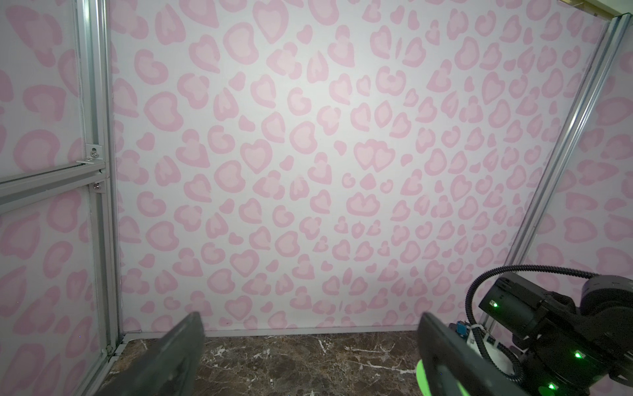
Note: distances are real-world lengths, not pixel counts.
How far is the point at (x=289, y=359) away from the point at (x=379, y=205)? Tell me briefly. Straight line: 44.5 centimetres.
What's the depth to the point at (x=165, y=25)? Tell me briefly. Depth: 42.2 centimetres.
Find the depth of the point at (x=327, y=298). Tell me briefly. 67.1 centimetres or so.
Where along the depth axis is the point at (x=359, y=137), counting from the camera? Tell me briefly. That's 56.9 centimetres.
